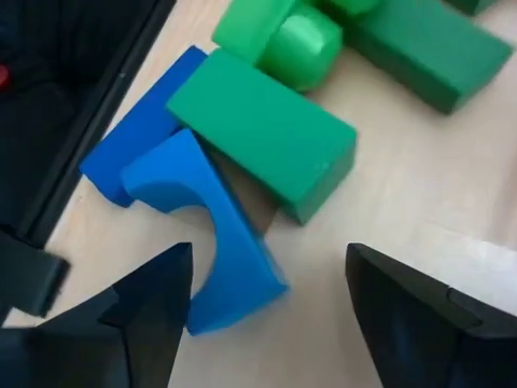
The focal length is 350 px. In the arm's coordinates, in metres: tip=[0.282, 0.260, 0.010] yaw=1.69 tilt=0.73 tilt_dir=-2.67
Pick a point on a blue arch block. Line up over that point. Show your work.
Blue arch block: pixel (239, 259)
Spot straight below the gripper: (269, 254)
Error right in the picture ~ -0.006 m
Error up in the picture ~ -0.002 m
Picture right, in the arm's axes = (cos(yaw), sin(yaw)) = (cos(1.69), sin(1.69)) = (-0.119, 0.993)
Picture up, in the arm's axes = (-sin(yaw), cos(yaw)) = (-0.993, -0.119)
Move = error right * picture right + error up * picture up = -0.006 * (-0.119, 0.993) + (-0.002) * (-0.993, -0.119) = (0.003, -0.006) m
Goal = tip + move = (0.282, 0.260) + (0.003, -0.006) = (0.285, 0.254) m
Length of the move = sqrt(0.003**2 + (-0.006)**2) = 0.007 m
Lined up to begin with (within 0.02 m)? 0.007 < 0.02, so yes
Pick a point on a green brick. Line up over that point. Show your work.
Green brick: pixel (268, 140)
Spot straight below the gripper: (269, 254)
Error right in the picture ~ 0.004 m
Error up in the picture ~ 0.032 m
Picture right, in the arm's axes = (cos(yaw), sin(yaw)) = (cos(1.69), sin(1.69)) = (-0.119, 0.993)
Picture up, in the arm's axes = (-sin(yaw), cos(yaw)) = (-0.993, -0.119)
Move = error right * picture right + error up * picture up = 0.004 * (-0.119, 0.993) + 0.032 * (-0.993, -0.119) = (-0.032, 0.000) m
Goal = tip + move = (0.282, 0.260) + (-0.032, 0.000) = (0.250, 0.260) m
Length of the move = sqrt((-0.032)**2 + 0.000**2) = 0.032 m
Lined up to begin with (within 0.02 m)? 0.032 >= 0.02, so no
